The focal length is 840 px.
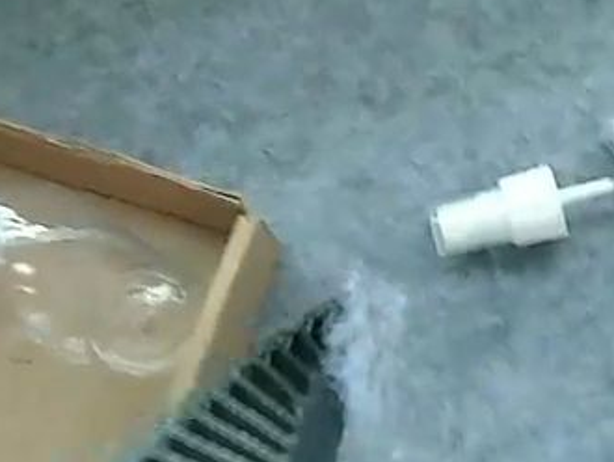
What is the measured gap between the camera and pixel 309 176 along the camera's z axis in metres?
0.288

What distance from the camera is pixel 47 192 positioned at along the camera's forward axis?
0.307 metres

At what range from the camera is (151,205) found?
293mm

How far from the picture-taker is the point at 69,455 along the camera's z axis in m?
0.283

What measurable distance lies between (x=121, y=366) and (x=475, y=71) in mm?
153

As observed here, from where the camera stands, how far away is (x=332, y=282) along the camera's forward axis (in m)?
0.277

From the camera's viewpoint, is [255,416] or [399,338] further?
[399,338]

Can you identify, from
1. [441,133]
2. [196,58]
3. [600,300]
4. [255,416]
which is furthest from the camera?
[196,58]

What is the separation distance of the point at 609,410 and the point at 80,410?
0.547 ft

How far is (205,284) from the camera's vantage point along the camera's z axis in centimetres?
28.3

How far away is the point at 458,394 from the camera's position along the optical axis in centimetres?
25.9

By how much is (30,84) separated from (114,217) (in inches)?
2.60

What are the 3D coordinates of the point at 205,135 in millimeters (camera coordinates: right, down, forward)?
(-36, -34, 301)

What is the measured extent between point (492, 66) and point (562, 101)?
0.090 feet

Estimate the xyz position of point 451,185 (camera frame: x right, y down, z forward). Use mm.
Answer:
(48, -15, 275)

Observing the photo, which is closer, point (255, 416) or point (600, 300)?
point (255, 416)

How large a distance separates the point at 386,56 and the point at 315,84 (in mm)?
27

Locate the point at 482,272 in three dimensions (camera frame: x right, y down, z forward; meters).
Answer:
(0.056, 0.014, 0.266)

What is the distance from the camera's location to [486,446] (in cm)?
25.3

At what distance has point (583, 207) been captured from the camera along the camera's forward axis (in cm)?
26.3

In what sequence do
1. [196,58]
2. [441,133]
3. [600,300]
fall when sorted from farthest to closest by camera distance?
1. [196,58]
2. [441,133]
3. [600,300]

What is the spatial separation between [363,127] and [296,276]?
56mm

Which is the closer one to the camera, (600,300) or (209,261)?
(600,300)
